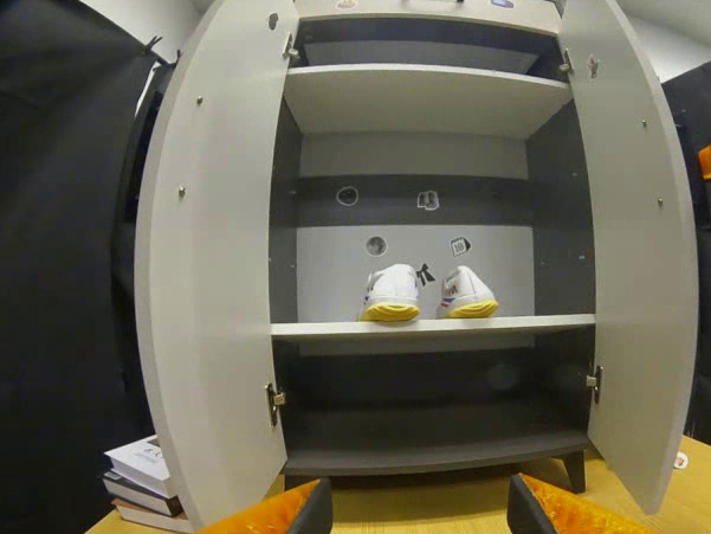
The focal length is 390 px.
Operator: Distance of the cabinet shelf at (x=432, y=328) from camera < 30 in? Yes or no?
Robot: Yes.
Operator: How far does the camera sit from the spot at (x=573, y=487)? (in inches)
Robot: Somewhere near 16.7 in.
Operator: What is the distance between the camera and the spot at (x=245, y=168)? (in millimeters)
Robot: The depth is 420 mm.
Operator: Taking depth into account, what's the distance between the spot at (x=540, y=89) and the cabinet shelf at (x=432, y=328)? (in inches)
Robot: Roughly 18.9 in.
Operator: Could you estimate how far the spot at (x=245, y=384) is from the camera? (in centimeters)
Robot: Looks like 38.5 cm.
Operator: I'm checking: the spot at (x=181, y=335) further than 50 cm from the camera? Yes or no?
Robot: No.
